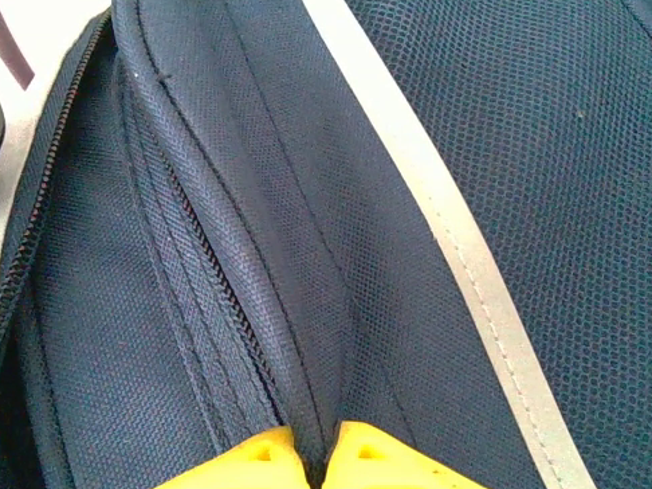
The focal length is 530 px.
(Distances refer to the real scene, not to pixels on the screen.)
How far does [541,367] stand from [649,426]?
0.100 ft

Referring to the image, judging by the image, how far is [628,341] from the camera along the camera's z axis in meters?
0.140

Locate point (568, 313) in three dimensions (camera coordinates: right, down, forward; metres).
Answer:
(0.065, 0.018, 0.141)

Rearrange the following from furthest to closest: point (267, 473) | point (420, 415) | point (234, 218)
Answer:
point (420, 415) > point (234, 218) > point (267, 473)

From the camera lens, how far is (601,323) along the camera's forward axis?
0.141 metres

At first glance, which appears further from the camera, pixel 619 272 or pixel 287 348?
pixel 619 272

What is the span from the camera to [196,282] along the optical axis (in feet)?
0.337

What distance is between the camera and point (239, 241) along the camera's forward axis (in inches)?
3.61

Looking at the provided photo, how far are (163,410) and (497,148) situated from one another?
108 mm

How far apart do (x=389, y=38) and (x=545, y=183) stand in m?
0.059

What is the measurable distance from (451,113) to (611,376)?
0.267 ft

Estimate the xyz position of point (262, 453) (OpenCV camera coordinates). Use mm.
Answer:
(-10, 32, 80)

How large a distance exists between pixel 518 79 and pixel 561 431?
0.096 meters

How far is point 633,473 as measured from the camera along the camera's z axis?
0.131m

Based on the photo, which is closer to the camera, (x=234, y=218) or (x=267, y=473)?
(x=267, y=473)

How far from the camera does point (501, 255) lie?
0.464 feet

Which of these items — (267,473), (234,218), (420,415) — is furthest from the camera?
(420,415)

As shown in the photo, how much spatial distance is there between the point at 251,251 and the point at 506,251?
79mm

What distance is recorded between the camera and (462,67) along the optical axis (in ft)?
0.492

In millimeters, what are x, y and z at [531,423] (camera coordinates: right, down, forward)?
(52, 45, 133)

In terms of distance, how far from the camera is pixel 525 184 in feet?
0.475

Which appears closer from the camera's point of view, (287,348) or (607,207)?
(287,348)

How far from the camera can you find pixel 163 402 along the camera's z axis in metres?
0.107
